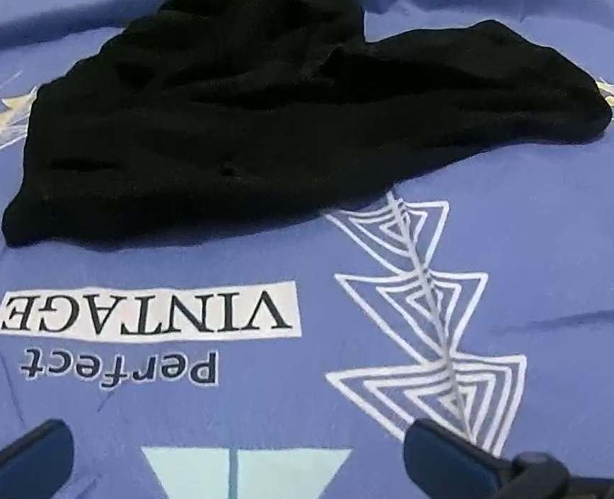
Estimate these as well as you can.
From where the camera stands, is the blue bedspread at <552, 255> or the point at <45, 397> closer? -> The point at <45, 397> is nearer the lens.
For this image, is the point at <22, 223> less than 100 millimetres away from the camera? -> No.
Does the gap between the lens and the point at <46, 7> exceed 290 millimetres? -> Yes.
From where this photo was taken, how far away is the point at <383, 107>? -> Approximately 369 millimetres.
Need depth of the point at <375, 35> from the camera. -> The depth is 526 millimetres.
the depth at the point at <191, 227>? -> Estimated at 301 millimetres.
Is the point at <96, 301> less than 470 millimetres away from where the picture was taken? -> Yes.
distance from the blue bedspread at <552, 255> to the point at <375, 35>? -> Best guess: 339 millimetres.
